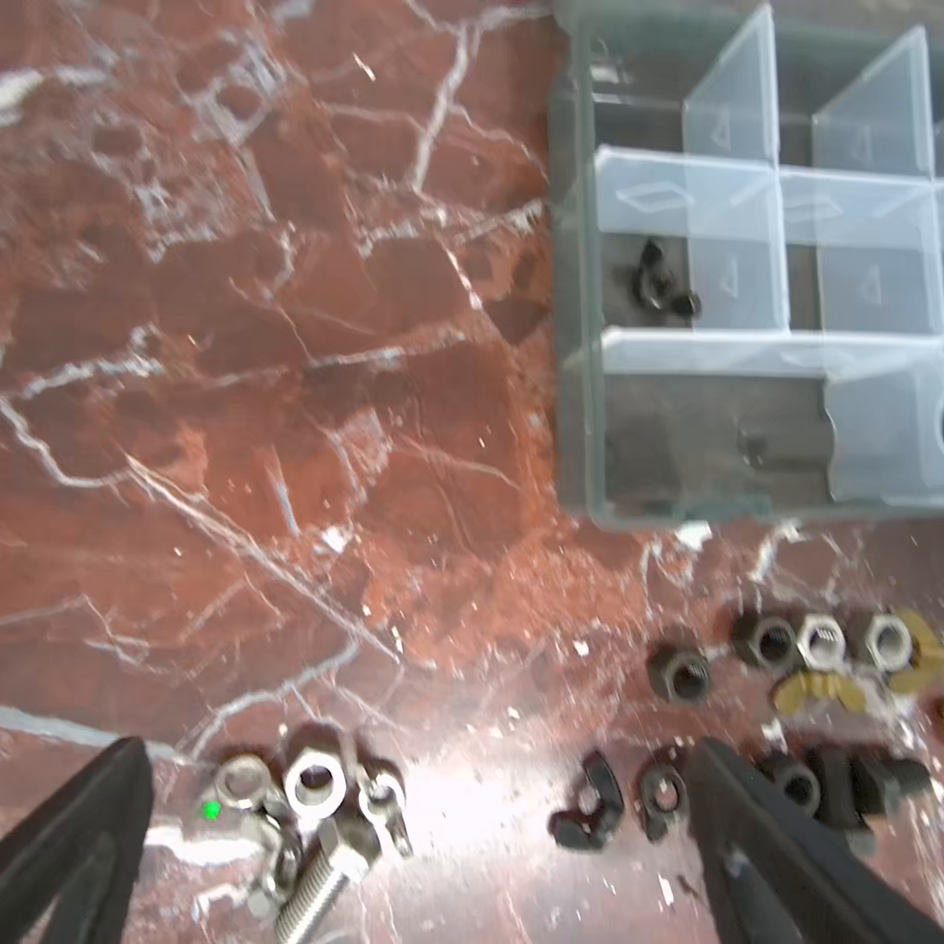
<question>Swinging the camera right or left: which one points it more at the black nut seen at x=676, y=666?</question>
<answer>right</answer>
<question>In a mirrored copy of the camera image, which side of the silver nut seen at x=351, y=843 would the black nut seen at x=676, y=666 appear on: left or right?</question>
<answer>left</answer>
